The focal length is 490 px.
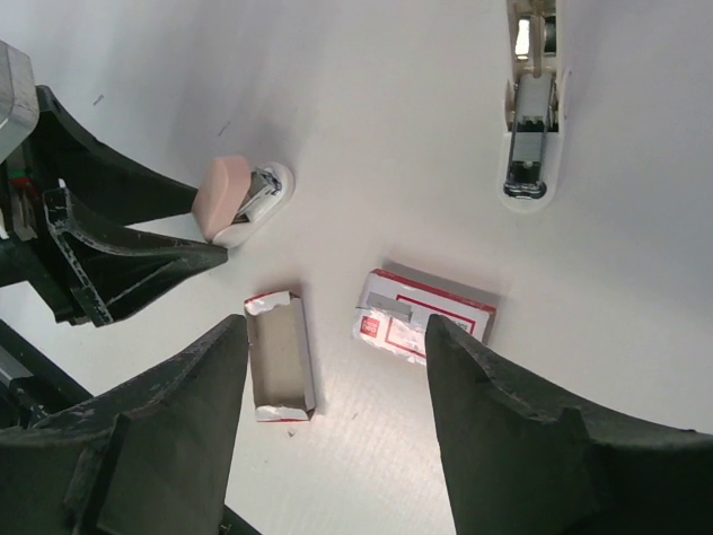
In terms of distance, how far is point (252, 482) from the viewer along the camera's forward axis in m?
0.306

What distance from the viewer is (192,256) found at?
0.284 meters

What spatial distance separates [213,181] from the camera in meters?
0.281

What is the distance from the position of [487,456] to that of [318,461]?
0.217 m

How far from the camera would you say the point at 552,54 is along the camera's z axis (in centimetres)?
20.5

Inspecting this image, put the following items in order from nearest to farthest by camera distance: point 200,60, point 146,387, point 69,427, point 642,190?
1. point 69,427
2. point 146,387
3. point 642,190
4. point 200,60

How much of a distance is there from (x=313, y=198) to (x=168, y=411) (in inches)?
8.87

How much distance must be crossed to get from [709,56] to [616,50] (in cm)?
3.6

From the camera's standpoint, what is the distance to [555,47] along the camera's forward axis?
20.2 cm

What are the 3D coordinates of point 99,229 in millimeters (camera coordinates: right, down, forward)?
(-123, -18, 227)

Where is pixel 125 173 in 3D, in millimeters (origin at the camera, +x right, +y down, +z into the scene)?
(-133, -54, 274)

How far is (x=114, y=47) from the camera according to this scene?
38.7 centimetres

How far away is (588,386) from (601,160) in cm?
10.3

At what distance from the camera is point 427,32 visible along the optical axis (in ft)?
0.871

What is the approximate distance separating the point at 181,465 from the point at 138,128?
34.7 cm

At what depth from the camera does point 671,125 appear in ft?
0.699

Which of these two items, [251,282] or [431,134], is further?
[251,282]

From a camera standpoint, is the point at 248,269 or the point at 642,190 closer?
the point at 642,190

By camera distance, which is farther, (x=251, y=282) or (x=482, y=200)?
(x=251, y=282)

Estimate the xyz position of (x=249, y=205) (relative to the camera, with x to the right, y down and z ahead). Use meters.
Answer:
(-0.068, -0.039, 0.304)

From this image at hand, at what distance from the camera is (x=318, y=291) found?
0.290 metres

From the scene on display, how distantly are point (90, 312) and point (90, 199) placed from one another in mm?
69

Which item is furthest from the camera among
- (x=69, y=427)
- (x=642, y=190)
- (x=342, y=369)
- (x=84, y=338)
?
(x=84, y=338)
